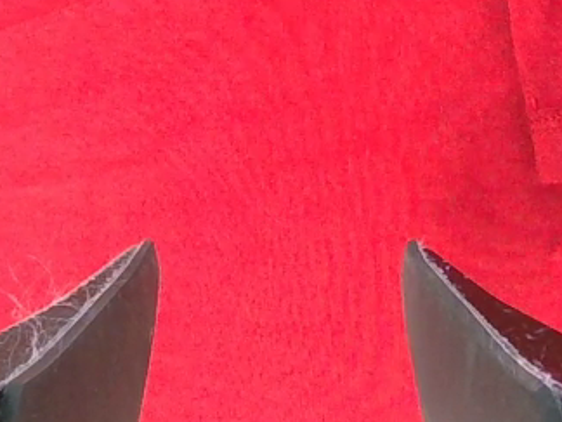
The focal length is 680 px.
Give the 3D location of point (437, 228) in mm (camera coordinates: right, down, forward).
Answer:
(53, 6, 231)

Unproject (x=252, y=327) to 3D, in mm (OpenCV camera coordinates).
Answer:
(-11, 44, 260)

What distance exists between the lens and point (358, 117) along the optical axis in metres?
0.236

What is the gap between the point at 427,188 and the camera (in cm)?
23.1

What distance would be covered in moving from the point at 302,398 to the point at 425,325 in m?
0.138

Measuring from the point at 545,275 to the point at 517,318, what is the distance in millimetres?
129

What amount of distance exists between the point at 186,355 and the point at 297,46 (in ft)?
0.419

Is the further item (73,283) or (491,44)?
(73,283)

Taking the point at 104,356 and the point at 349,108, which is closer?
the point at 104,356

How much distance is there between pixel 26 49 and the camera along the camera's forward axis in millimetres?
285

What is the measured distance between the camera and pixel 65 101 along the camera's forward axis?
11.13 inches

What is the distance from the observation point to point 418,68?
0.226 metres

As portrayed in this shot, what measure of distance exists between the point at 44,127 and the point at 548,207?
0.667 ft

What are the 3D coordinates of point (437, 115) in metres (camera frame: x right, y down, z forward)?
(0.053, -0.032, 0.225)

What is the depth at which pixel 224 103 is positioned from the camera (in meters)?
0.255

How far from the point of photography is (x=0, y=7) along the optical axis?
0.290 meters

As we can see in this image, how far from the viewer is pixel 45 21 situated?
0.278 metres

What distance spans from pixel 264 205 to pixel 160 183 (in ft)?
0.148

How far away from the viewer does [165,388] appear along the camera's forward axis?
10.92 inches

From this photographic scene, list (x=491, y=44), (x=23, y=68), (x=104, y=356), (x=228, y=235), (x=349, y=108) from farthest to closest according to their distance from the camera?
(x=23, y=68)
(x=228, y=235)
(x=349, y=108)
(x=491, y=44)
(x=104, y=356)

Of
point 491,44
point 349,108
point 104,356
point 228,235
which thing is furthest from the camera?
point 228,235
